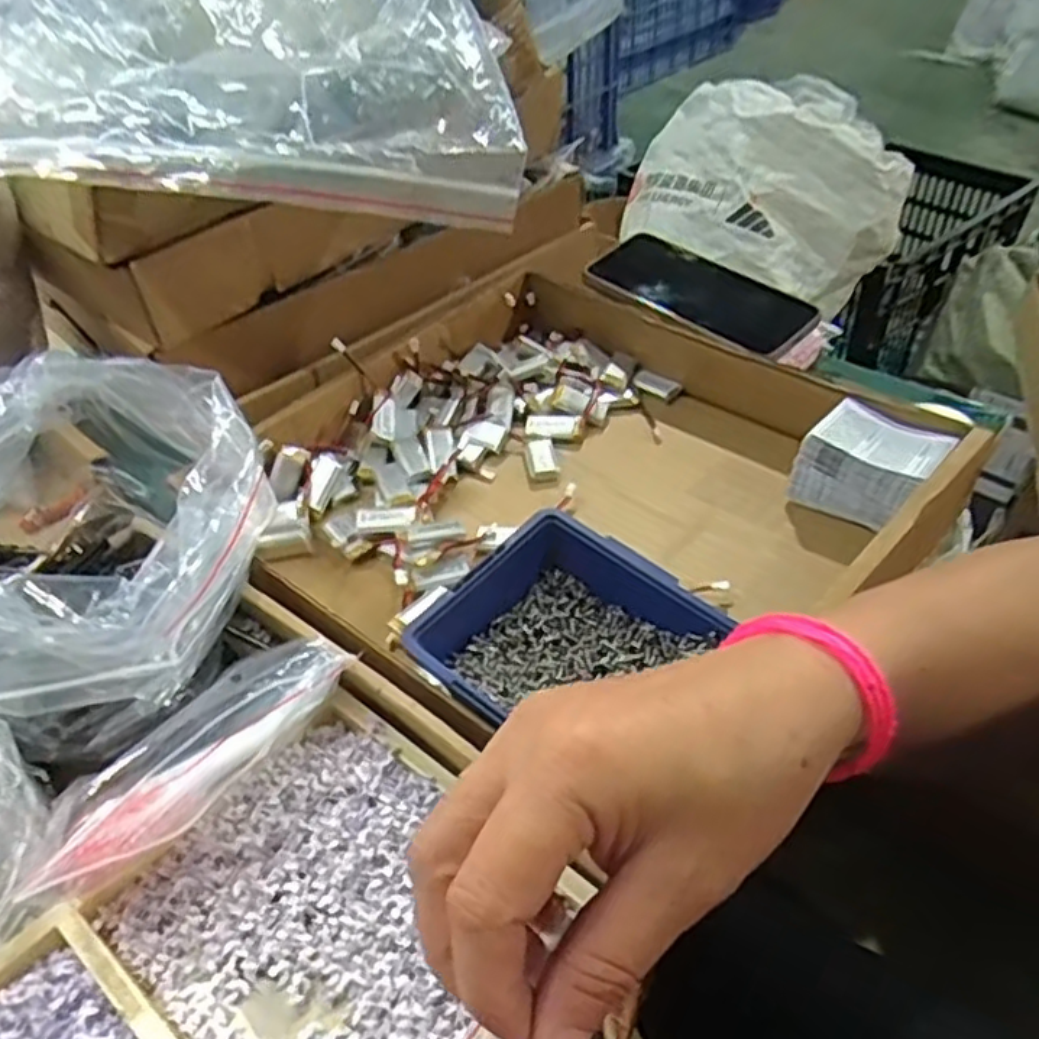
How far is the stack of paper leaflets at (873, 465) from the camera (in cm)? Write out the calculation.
Opposite edges: (805, 435), (927, 479)
True size ~ 8.1 cm
Apparent size = sqrt((927 - 805)**2 + (479 - 435)**2) = 130 px
Focal length ~ 840 px
Depth = focal length * true size / apparent size = 840 * 8.1 / 130 = 52.3 cm
